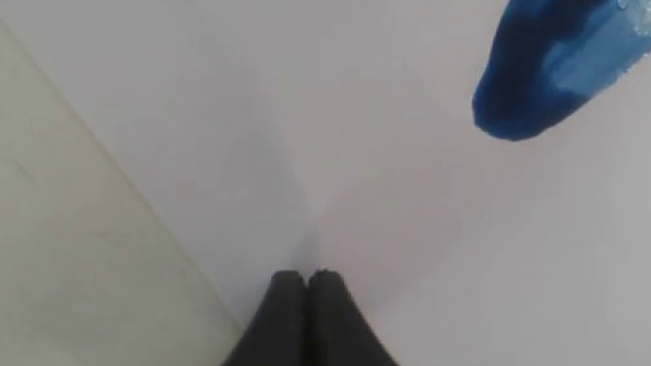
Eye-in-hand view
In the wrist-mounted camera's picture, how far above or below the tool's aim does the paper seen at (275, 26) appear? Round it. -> Up by 2 in.
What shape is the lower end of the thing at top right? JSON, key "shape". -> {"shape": "rounded"}
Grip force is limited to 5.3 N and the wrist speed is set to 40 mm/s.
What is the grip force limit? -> The grip force limit is 5.3 N.
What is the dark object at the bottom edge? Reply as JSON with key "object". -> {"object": "gripper fingertips"}
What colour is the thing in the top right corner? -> Dark and lighter blue
